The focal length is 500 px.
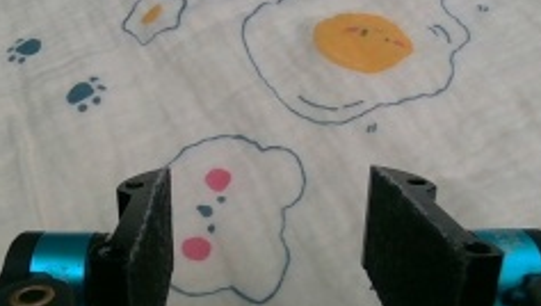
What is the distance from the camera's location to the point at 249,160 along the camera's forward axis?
15.9cm

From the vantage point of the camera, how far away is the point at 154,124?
0.562 feet

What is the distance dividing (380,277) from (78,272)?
5.6cm

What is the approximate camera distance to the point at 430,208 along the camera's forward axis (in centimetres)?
8.4

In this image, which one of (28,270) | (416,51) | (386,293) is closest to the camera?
(28,270)

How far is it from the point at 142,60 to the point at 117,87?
0.02 m

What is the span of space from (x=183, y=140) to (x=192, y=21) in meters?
0.06

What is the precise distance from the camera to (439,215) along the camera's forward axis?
82mm

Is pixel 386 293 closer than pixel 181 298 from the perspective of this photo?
Yes

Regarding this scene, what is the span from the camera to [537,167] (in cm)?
15.0

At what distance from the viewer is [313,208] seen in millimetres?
146

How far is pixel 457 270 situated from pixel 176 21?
0.16 meters

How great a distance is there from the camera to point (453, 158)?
0.505ft

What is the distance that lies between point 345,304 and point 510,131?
0.249 ft

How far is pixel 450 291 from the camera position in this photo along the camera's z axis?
0.07 m

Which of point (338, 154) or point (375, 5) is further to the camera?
point (375, 5)

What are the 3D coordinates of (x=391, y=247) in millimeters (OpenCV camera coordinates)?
(22, 18, 93)

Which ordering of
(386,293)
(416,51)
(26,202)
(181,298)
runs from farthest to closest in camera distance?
(416,51) > (26,202) > (181,298) > (386,293)

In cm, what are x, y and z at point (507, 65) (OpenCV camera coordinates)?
(7.8, -2.9, 17.5)

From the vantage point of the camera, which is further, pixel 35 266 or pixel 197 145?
pixel 197 145

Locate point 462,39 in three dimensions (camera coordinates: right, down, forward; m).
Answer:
(0.066, -0.039, 0.184)

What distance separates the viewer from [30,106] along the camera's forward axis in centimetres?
18.2

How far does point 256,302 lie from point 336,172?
1.87 inches
